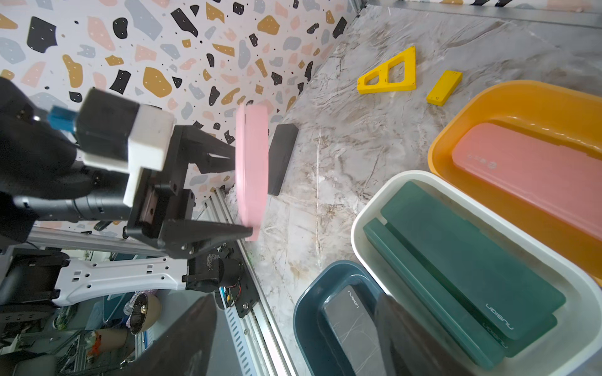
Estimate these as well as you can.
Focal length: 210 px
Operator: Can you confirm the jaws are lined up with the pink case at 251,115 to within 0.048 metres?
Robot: No
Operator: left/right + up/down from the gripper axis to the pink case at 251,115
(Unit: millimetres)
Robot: 35 millimetres left / 62 millimetres up
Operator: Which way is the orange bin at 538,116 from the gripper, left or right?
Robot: Right
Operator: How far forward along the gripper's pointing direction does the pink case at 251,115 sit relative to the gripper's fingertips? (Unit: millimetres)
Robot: 101 millimetres
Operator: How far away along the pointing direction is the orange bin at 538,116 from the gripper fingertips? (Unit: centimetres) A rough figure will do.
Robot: 24 centimetres
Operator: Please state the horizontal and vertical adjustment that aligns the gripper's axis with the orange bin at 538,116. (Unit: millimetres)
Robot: 337 millimetres right / 38 millimetres up
